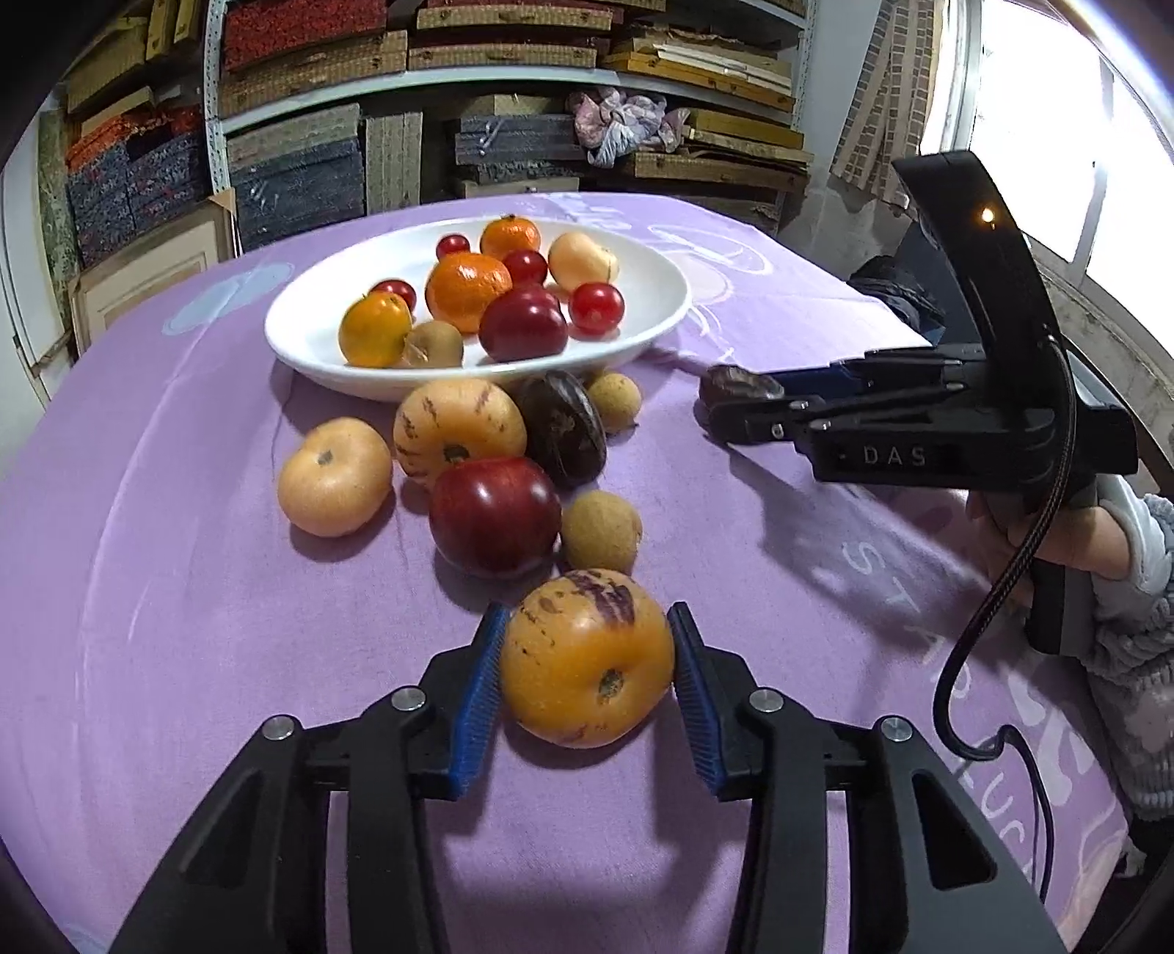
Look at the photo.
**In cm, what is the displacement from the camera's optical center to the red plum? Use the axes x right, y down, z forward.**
(-2.6, 0.5, 12.1)

